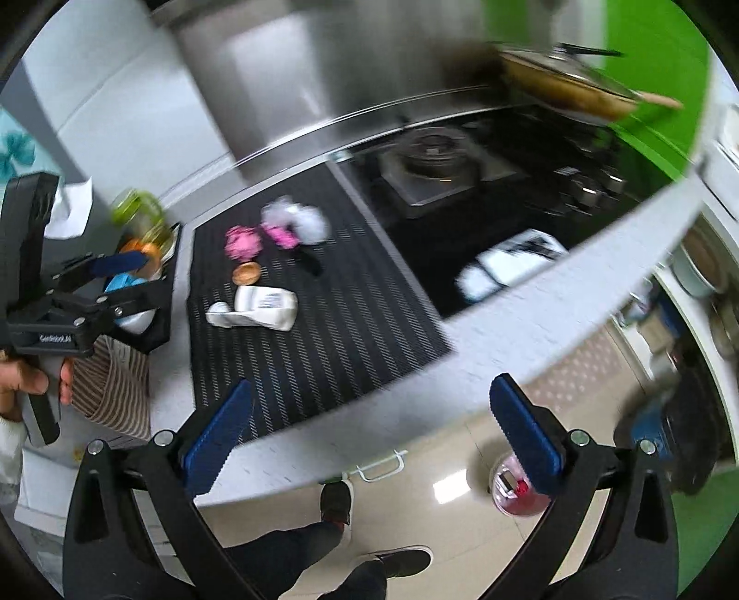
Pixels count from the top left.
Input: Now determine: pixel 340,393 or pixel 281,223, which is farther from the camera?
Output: pixel 281,223
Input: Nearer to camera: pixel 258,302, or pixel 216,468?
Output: pixel 216,468
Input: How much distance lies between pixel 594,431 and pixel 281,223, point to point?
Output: 121.7 cm
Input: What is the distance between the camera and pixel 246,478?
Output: 23.2 cm
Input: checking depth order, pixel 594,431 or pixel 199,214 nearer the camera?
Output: pixel 199,214
